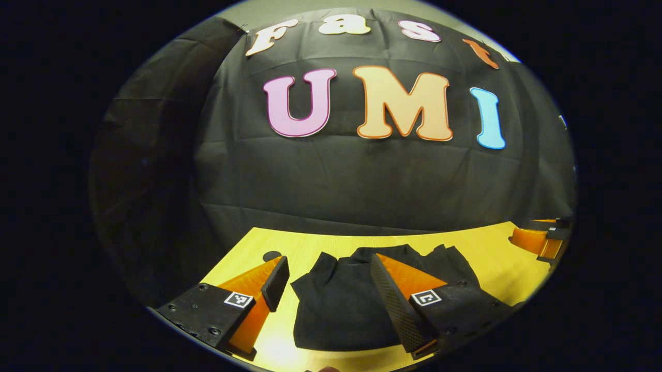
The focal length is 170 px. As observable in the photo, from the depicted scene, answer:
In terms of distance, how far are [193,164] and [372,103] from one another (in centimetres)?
81.1

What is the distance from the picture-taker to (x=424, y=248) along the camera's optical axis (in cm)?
38.8

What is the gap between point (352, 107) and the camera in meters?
0.485

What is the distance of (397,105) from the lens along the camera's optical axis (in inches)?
17.18

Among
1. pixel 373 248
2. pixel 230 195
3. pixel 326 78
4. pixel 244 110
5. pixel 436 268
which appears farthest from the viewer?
pixel 230 195

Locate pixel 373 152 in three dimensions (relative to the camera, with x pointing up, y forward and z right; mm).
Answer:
(133, 522, 143)

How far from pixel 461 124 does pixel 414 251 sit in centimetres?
48.3

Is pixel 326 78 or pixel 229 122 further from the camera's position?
pixel 229 122

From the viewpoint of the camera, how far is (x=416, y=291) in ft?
0.227

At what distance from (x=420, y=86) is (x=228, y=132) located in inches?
30.89

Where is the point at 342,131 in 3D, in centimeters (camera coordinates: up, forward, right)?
(21.7, 52.5, 4.1)

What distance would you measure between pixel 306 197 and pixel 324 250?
0.267 meters

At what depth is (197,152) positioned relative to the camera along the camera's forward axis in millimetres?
574

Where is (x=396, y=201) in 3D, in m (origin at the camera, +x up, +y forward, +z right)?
(-0.056, 0.545, 0.234)

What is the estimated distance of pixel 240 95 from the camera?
53.5 centimetres

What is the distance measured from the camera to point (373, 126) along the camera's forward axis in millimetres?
488

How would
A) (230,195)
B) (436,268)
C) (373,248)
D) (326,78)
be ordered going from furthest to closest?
(230,195) → (326,78) → (373,248) → (436,268)

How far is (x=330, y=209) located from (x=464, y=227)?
21.81 inches

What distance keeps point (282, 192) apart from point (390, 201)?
0.411 meters

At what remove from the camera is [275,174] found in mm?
615

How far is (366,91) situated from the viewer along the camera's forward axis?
44.7cm

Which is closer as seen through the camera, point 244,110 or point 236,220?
point 244,110
